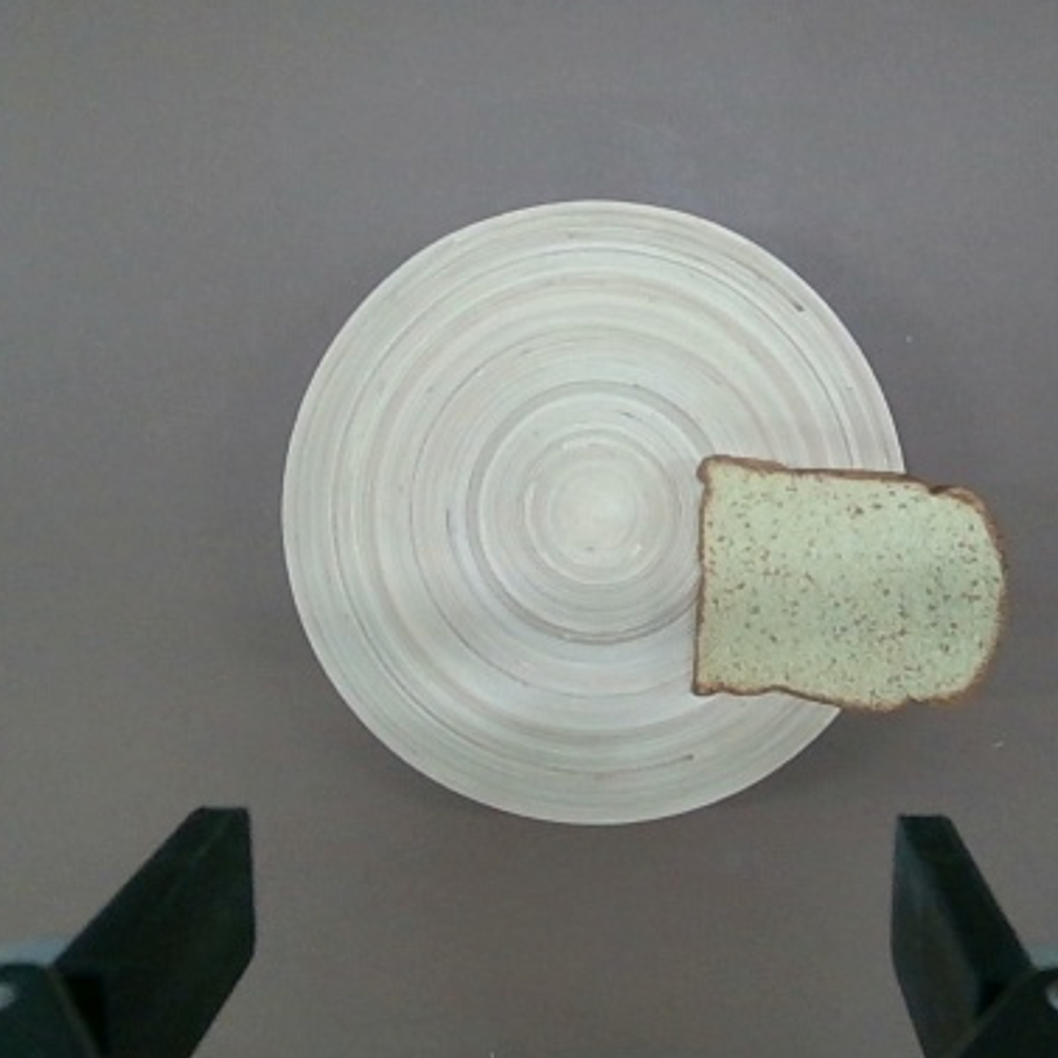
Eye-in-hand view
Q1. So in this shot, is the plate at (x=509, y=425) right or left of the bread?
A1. left

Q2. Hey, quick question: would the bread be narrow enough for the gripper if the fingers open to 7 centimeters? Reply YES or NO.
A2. NO

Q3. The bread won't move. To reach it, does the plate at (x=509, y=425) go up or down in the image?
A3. down

